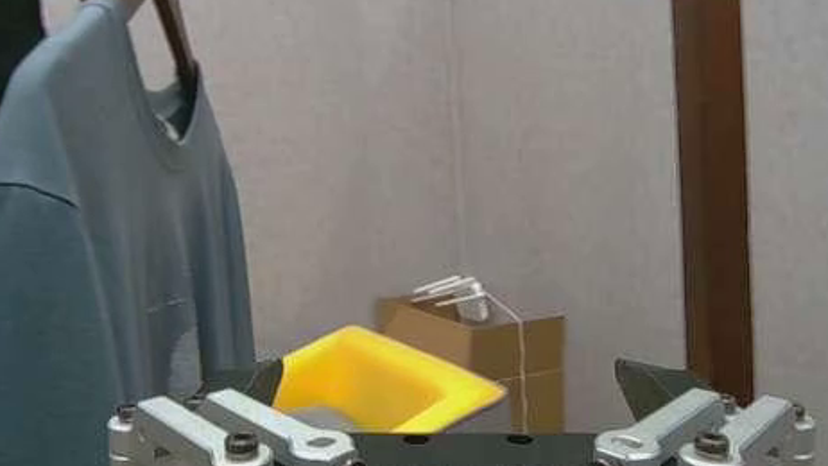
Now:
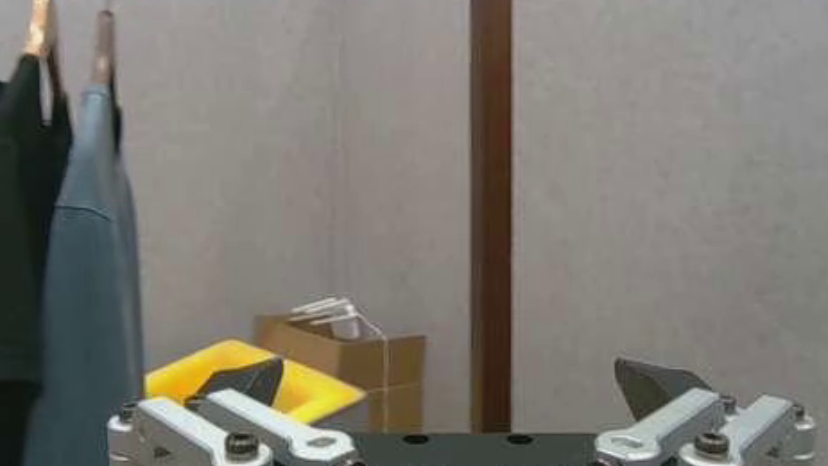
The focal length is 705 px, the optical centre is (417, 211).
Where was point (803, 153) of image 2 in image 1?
out of view
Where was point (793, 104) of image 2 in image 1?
out of view
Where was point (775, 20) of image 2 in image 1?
out of view
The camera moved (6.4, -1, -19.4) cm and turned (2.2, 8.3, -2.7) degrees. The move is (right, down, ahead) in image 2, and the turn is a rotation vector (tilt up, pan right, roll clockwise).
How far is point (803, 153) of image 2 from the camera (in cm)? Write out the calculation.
In image 1: out of view, so can't triangulate
Estimated depth ~ 111.2 cm
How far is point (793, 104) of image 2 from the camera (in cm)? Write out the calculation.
In image 1: out of view, so can't triangulate
Estimated depth ~ 112.5 cm
